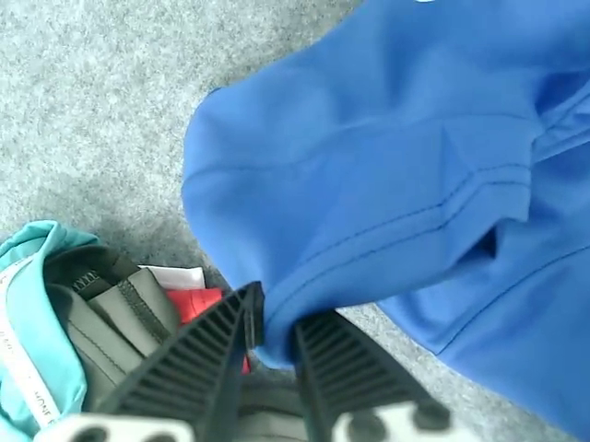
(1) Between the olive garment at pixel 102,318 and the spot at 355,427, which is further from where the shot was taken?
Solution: olive garment at pixel 102,318
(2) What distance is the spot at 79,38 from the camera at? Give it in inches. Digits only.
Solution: 9.9
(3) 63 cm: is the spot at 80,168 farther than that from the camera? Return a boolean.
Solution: False
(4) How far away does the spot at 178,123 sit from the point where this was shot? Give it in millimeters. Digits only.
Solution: 246
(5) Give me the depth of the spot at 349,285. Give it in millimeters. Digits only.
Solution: 113
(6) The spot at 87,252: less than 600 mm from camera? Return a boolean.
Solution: True
